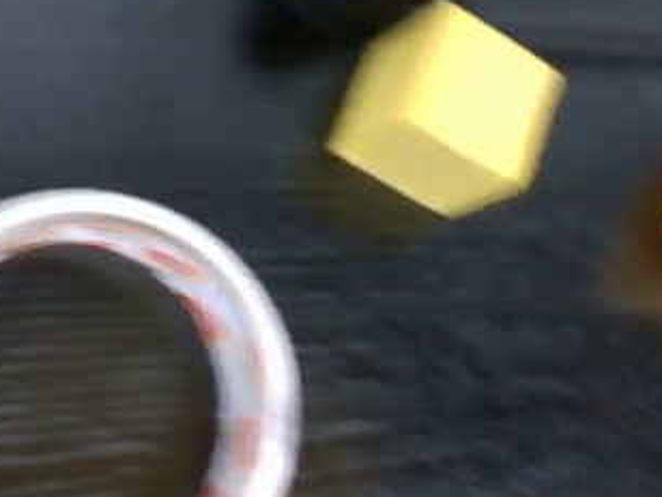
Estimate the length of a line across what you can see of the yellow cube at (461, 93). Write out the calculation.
True size ≈ 5.3 cm
Edges: (402, 194), (498, 31)
Size in the image = √((498 − 402)² + (194 − 31)²) = 189 px
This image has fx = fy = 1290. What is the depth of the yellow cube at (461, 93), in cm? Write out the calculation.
Distance from the camera = focal length × true size ÷ size in the image = 1290 × 5.3 ÷ 189 = 36.2 cm
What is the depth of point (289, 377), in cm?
33.5
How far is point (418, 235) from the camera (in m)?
0.366
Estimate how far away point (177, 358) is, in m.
0.320
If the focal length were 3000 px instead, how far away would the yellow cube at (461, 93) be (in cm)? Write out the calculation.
Distance from the camera = focal length × true size ÷ size in the image = 3000 × 5.3 ÷ 189 = 84.1 cm
